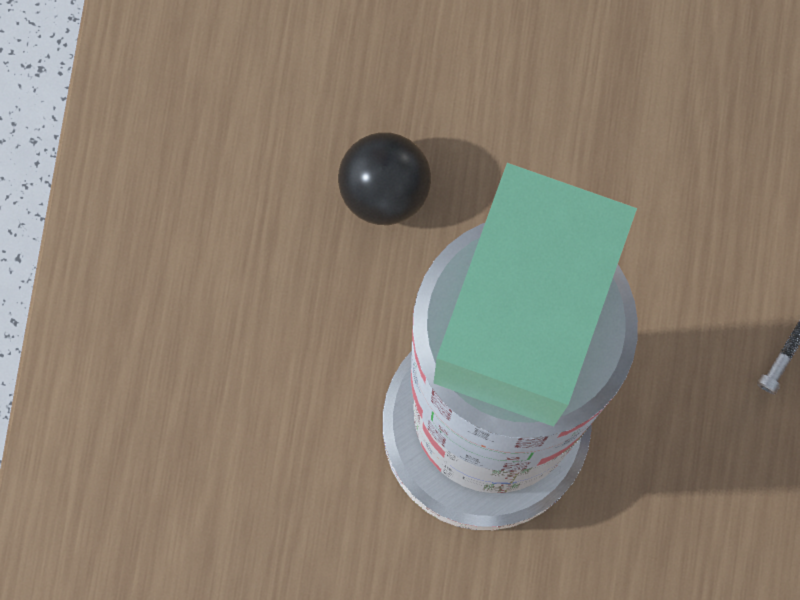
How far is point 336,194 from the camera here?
2.974ft

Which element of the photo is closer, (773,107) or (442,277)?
(442,277)

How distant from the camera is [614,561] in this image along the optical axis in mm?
881

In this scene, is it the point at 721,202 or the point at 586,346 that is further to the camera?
the point at 721,202

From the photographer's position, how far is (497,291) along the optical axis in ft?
1.842

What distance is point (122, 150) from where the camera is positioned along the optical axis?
91.0 centimetres

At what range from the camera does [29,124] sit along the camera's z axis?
1.766 metres

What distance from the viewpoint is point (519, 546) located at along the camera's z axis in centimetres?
88.2

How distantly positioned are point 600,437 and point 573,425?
27.9 cm

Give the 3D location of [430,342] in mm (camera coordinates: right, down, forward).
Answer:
(9, 12, 614)

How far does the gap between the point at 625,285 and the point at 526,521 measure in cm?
27.4

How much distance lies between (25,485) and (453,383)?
1.121 feet

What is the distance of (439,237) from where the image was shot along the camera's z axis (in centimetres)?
90.3

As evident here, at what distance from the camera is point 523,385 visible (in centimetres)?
55.7

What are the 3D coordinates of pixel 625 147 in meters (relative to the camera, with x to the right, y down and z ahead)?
(0.097, -0.066, 0.910)

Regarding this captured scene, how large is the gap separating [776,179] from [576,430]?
1.010 feet

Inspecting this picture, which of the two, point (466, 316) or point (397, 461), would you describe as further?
point (397, 461)
